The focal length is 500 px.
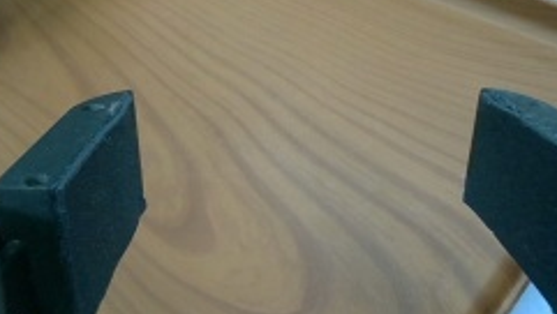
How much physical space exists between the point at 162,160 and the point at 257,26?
76mm

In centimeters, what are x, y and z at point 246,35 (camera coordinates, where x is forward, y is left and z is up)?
(22.6, 1.5, 5.5)

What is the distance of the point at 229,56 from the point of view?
221mm

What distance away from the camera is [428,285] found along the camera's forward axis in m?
0.154

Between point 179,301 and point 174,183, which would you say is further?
point 174,183

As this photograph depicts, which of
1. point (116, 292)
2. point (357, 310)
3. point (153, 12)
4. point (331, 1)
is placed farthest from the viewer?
point (153, 12)

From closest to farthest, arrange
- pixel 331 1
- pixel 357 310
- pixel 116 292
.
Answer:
pixel 357 310
pixel 116 292
pixel 331 1

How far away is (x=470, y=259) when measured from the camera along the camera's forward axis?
15.5 cm

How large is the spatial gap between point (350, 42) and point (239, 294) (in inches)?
4.37

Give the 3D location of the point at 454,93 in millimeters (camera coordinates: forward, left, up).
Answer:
(185, -65, 24)

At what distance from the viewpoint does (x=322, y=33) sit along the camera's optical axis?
215 millimetres

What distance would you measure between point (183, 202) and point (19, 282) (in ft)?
0.384

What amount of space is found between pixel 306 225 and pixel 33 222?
112 mm

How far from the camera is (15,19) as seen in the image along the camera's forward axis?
27.5cm

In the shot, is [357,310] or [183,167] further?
[183,167]

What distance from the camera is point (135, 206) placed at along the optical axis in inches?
4.00

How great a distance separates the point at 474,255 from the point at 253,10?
0.476 feet

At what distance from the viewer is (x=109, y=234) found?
0.290 ft

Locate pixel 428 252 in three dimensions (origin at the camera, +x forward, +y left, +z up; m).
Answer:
(0.159, -0.047, -0.030)

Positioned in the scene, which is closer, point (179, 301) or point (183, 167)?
point (179, 301)

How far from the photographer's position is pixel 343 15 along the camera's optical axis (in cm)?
21.8

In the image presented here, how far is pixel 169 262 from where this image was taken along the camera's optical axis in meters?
0.178

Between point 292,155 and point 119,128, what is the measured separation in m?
0.103
